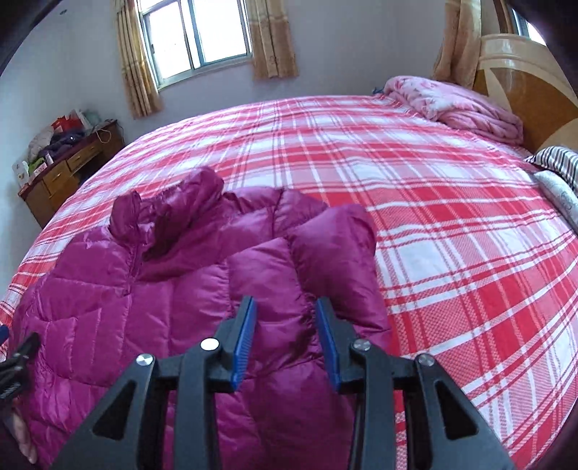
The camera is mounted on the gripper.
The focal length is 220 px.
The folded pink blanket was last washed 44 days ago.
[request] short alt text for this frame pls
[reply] Gripper over a garment on a bed
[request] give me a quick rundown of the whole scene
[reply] A dark magenta garment is spread out on a bed with a red and white striped sheet, and black gripper fingers with blue tips reach in from the bottom. A folded pink blanket lies further back near the headboard. Behind the bed there's a window with beige curtains and a small wooden cabinet with clutter on top.
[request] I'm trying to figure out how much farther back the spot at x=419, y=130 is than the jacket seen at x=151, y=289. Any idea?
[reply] 26.3 cm
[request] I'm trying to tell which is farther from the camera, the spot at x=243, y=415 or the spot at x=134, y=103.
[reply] The spot at x=134, y=103
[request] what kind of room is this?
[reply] It's a bedroom with a window and curtains.
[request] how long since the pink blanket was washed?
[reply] 44 days
